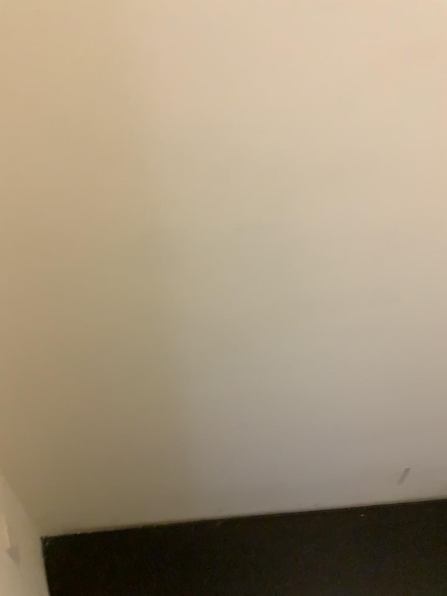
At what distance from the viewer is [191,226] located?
0.87 m

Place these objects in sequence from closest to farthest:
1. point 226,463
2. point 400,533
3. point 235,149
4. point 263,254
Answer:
point 235,149 → point 263,254 → point 226,463 → point 400,533

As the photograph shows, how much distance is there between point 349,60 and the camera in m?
0.71

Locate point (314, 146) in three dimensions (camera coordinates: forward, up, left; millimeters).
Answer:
(787, 231, -146)

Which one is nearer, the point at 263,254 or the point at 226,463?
the point at 263,254

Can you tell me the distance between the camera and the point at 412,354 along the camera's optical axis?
1.11 meters

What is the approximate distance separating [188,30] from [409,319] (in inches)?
27.8

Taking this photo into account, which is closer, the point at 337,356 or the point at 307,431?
the point at 337,356

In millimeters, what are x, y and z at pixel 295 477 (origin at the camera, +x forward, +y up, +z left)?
(1400, -526, -207)

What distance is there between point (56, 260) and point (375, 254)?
0.59m

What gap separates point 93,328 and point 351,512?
1.02 metres

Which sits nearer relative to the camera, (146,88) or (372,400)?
(146,88)

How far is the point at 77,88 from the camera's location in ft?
2.32

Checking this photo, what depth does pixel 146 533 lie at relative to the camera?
1.48m

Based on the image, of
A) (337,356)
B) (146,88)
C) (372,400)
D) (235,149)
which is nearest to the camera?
(146,88)

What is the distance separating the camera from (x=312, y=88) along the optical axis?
0.73 metres

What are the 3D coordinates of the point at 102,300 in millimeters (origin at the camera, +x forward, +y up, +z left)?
(954, -17, 232)

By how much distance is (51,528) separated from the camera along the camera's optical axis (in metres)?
1.48

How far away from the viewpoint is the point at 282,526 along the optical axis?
1479mm

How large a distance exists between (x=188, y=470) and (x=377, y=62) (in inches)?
42.3

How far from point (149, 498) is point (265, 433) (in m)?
0.43

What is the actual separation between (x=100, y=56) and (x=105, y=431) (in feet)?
2.80

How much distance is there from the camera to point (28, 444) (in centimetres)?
121
